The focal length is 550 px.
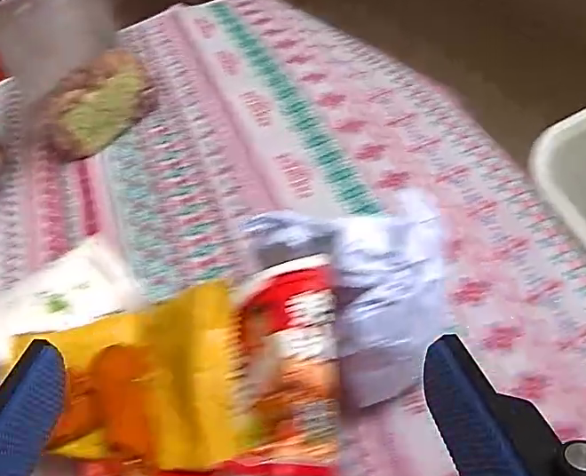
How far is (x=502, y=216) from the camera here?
281 millimetres

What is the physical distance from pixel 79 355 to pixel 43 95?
0.221 meters

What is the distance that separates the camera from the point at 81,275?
0.262 m

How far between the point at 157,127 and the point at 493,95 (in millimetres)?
509

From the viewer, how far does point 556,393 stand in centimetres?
21.9

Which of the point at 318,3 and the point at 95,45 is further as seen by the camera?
the point at 318,3

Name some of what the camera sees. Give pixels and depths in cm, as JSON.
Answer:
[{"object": "counter", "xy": [310, 168], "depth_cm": 33.6}, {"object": "yellow wrapper", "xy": [158, 371], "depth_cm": 22.4}, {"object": "red snack wrapper", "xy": [283, 398], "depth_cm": 17.9}]

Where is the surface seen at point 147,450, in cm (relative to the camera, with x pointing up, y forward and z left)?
(-8.2, 19.3, 5.4)

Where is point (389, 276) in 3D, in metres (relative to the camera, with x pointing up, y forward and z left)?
(-0.015, 0.205, -0.036)

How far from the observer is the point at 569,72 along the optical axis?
0.698 m

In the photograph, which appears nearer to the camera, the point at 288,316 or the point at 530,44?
the point at 288,316

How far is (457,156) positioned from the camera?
1.029ft

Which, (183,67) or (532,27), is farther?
(532,27)

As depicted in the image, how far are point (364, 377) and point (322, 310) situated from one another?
3.6 cm

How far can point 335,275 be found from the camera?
21.2 cm

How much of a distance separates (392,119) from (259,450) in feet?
0.791

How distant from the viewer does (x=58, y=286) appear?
0.855 ft

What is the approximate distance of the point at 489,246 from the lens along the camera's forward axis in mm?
272
